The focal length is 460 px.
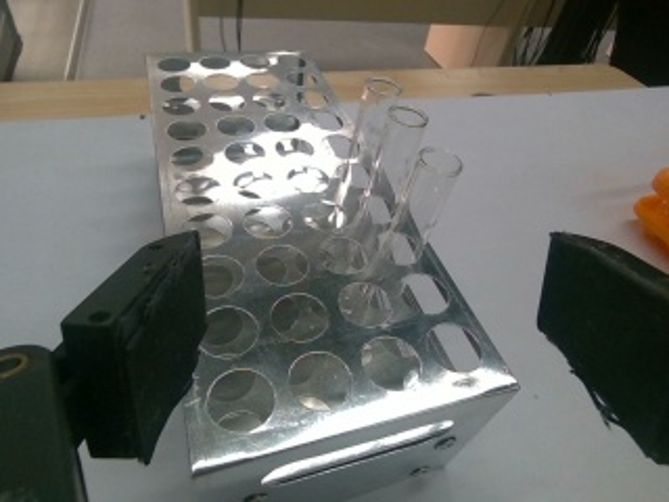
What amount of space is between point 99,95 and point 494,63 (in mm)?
1657

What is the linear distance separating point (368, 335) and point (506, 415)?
0.11 meters

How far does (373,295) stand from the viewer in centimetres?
16.1

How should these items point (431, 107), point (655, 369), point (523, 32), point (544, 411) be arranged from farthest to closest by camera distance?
1. point (523, 32)
2. point (431, 107)
3. point (544, 411)
4. point (655, 369)

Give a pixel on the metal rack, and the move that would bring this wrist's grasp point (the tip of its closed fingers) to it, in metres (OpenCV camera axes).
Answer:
[302, 314], offset (-0.019, 0.019, 0.040)

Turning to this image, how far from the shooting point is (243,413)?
0.13 m

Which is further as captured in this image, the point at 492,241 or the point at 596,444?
the point at 492,241

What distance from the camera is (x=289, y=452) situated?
0.406 ft

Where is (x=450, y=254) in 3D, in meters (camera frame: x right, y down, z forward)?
(0.073, 0.002, 0.290)

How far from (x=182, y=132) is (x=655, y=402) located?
20.7cm

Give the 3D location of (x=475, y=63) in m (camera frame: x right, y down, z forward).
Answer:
(0.546, -0.726, 1.762)

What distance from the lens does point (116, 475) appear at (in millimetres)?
175

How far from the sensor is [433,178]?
151mm

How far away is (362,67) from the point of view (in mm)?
1998

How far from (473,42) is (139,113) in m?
1.68

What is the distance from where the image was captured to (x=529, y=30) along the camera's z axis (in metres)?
1.66

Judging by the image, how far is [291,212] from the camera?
0.19 metres

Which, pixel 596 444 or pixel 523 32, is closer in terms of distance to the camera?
pixel 596 444
